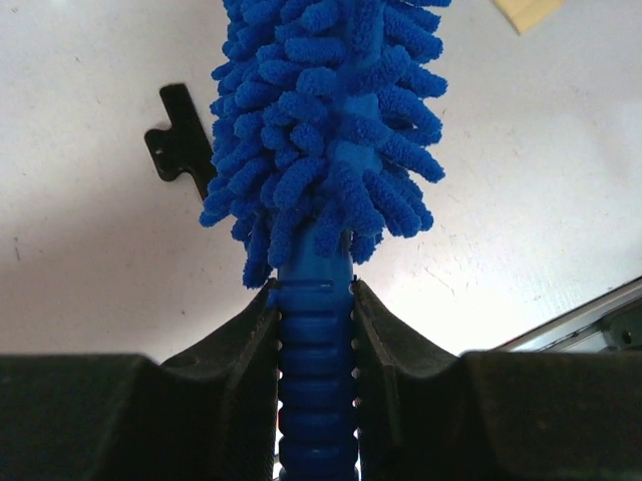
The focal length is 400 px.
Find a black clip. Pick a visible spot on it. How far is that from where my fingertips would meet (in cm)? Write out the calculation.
Where the fingertips would meet: at (316, 287), depth: about 14.9 cm
Black clip: at (182, 145), depth: about 29.3 cm
Ahead = object depth - fingertip depth = 29.3 - 14.9 = 14.4 cm
Right of the fingertips: about -10.2 cm
Down from the fingertips: about -8.8 cm
Straight-line distance = sqrt(ahead^2 + right^2 + down^2) = sqrt(14.4^2 + (-10.2)^2 + (-8.8)^2) = 19.7 cm
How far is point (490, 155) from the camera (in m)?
0.317
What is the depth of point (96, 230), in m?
0.295
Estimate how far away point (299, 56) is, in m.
0.112
